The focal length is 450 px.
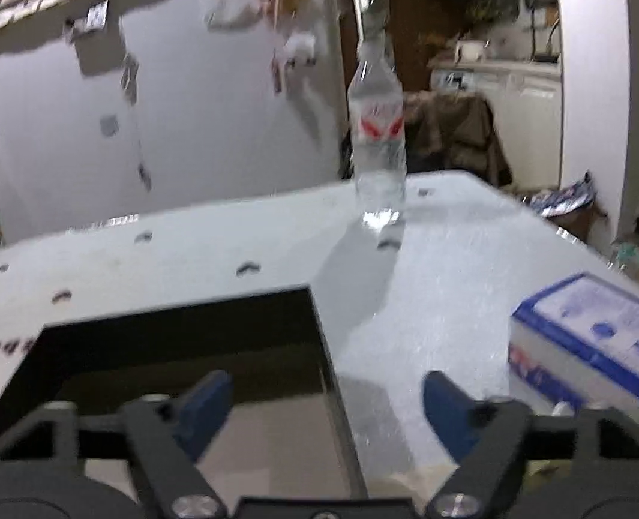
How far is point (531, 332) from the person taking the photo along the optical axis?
0.829ft

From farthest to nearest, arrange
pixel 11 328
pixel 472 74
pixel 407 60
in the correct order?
pixel 407 60, pixel 472 74, pixel 11 328

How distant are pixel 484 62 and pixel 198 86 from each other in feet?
5.989

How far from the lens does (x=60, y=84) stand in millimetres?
1076

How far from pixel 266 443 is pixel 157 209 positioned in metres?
1.141

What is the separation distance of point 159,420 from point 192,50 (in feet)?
4.059

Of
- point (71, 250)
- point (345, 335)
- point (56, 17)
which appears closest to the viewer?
point (345, 335)

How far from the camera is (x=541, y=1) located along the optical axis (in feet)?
5.365

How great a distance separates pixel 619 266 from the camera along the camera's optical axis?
139.1 centimetres

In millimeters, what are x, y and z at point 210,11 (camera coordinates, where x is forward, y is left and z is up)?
(1065, 302, 678)

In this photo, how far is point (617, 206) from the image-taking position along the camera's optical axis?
1426 mm

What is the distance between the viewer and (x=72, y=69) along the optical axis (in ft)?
3.496

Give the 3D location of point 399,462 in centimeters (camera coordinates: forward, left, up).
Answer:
(22.9, -4.5, -11.4)

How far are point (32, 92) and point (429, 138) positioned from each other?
46.65 inches

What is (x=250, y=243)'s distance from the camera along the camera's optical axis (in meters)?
0.543

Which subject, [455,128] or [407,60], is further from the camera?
[407,60]

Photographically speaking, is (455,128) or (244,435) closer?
(244,435)

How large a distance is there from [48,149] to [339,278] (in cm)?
115.7

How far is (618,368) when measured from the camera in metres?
0.198

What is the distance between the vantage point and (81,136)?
1.153m

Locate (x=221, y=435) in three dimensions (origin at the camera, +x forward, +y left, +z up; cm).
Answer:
(26.0, 6.2, -11.0)

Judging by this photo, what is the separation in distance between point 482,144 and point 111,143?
1.076 meters
